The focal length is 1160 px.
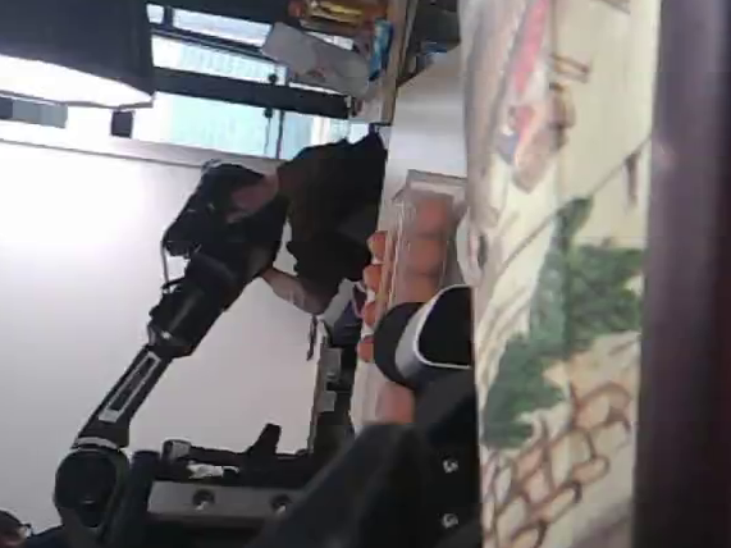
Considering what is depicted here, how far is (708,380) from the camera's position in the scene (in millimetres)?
77

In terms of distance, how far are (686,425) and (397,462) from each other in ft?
0.11

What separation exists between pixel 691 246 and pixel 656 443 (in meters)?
0.01

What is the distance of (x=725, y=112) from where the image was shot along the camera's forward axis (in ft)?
0.25

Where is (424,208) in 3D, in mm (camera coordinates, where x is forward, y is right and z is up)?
(1407, 70, 80)

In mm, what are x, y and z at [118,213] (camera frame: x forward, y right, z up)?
(3948, -792, 201)

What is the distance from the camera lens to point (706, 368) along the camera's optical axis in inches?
3.03

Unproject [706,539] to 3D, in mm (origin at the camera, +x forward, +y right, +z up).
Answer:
(78, 23, -18)

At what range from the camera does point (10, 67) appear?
3649 mm

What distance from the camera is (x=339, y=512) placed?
9.6cm

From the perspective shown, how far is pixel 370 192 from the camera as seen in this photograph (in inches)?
130.13

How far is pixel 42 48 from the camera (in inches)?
141.52

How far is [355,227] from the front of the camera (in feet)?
10.94

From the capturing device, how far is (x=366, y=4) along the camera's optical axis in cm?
287.9
